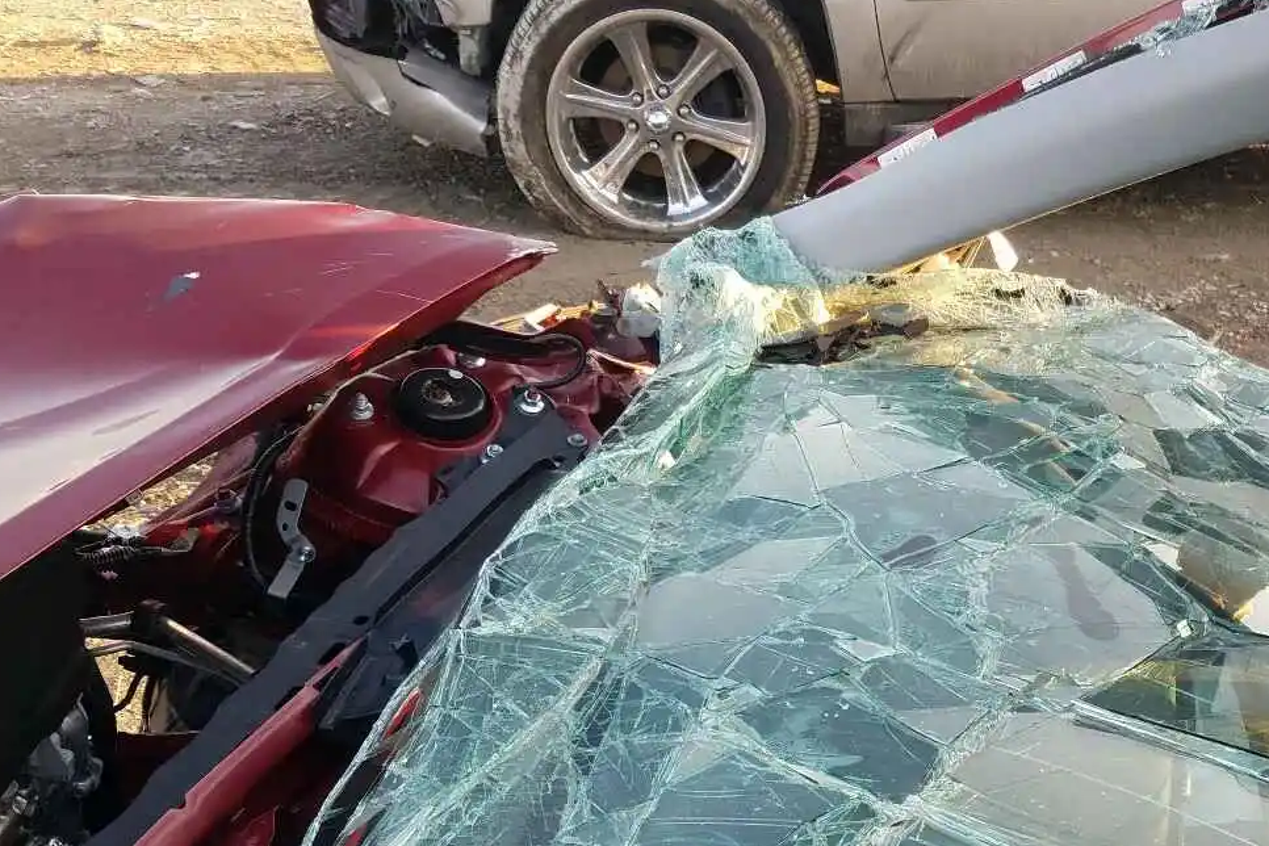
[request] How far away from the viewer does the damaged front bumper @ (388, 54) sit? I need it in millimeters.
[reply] 4874 millimeters
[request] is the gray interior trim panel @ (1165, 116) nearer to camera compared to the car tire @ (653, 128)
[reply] Yes
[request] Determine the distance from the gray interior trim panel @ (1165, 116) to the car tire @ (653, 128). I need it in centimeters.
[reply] 249.3 centimeters
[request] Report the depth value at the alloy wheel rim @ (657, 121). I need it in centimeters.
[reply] 477.3 centimeters
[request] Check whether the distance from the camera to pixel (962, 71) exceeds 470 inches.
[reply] No
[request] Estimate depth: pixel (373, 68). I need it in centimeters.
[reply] 488.0 centimeters
